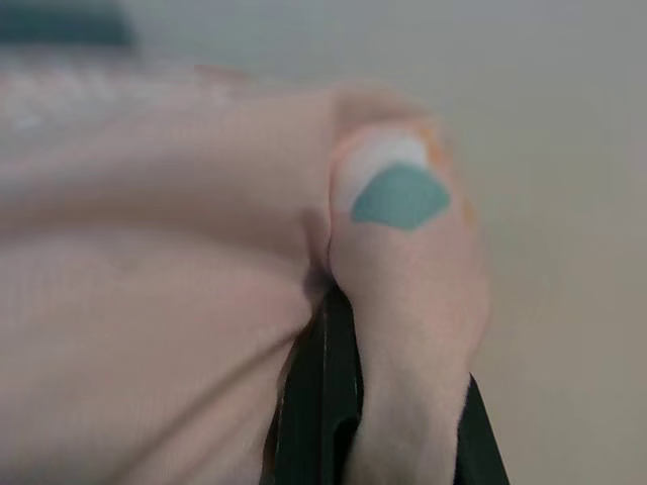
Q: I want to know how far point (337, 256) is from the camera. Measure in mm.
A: 85 millimetres.
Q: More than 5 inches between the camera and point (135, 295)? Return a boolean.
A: False
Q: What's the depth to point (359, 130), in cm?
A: 9.4 centimetres.
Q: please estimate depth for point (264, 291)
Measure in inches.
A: 3.4 inches.
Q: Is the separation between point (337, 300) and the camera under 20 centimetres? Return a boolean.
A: True
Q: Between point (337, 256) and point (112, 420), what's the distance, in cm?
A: 4.8 centimetres.
